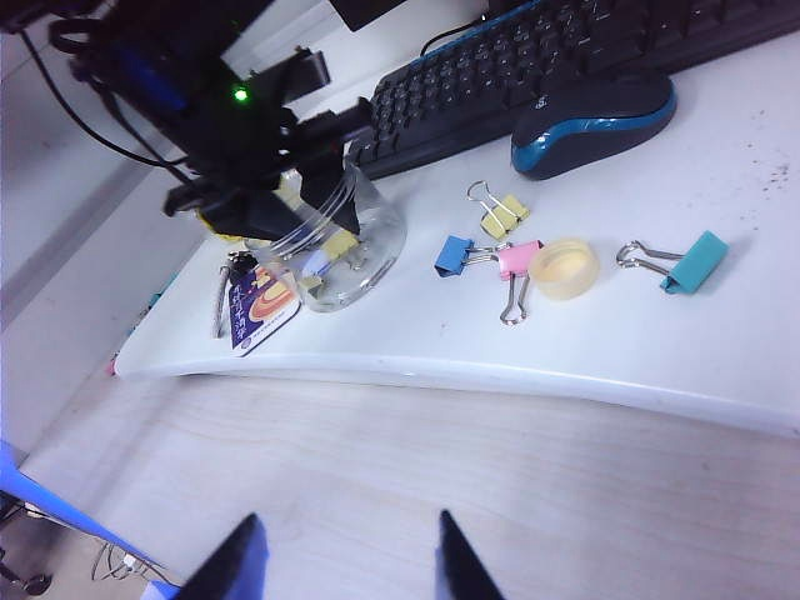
If the picture were mirrored horizontally, on which side of the teal clip located at column 706, row 253 would the pink clip located at column 515, row 259 show up, left or right? right
Going sideways from the left border of the picture to the pink clip located at column 515, row 259, would the path cross the teal clip located at column 706, row 253's horizontal position? no
If the gripper needs to retreat from the blue computer mouse located at column 606, row 113, does it go left or right from the camera's viewpoint? left
